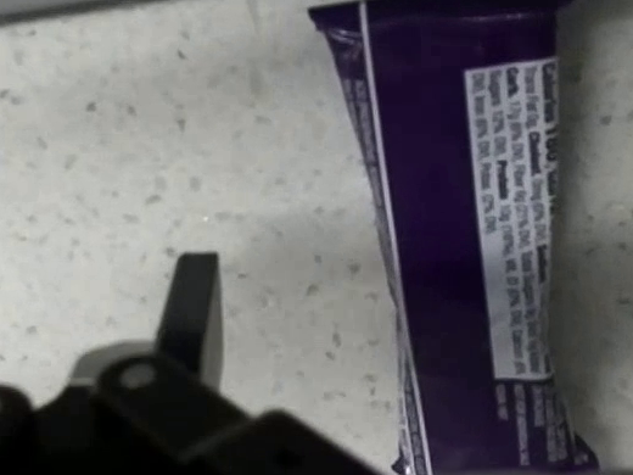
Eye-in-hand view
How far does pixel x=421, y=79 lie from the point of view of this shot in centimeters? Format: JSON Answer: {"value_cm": 16.5}
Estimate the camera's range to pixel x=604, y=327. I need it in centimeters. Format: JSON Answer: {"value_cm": 21.5}
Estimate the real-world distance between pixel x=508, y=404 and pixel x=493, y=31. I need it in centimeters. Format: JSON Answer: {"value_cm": 8.5}
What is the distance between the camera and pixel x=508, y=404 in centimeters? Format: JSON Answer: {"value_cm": 20.0}
